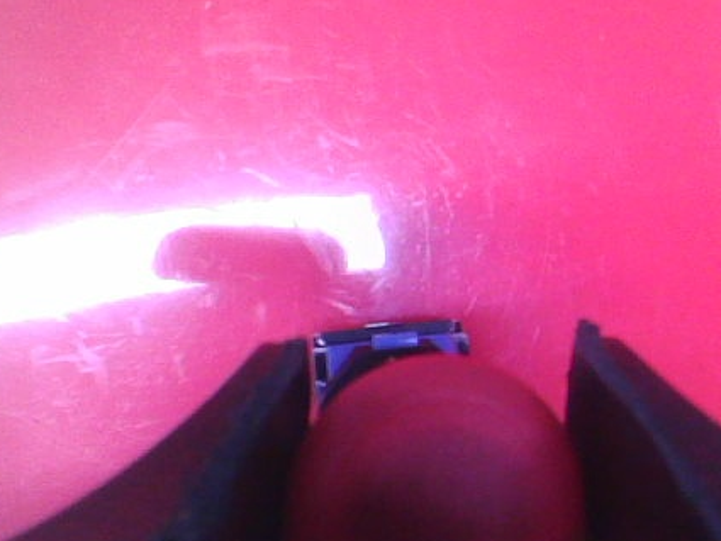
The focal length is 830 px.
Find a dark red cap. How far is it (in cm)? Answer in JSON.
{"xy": [436, 504], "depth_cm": 9.5}
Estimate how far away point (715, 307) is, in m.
0.194
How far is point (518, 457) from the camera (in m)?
0.098
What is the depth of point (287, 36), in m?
0.180
